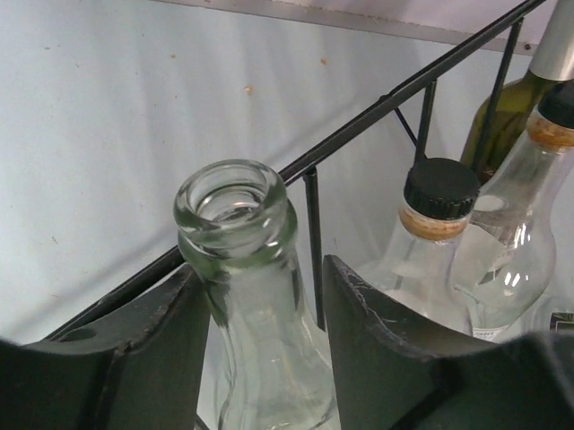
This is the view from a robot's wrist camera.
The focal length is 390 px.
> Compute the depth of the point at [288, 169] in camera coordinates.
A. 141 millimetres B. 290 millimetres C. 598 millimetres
A
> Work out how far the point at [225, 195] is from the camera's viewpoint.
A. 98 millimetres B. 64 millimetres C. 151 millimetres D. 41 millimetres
A
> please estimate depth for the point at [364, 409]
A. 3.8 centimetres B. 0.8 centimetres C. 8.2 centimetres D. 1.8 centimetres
C
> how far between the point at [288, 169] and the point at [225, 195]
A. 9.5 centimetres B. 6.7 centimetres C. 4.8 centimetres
C
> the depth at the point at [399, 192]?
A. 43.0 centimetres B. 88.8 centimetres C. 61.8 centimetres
A
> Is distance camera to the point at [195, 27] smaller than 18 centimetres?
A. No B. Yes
A
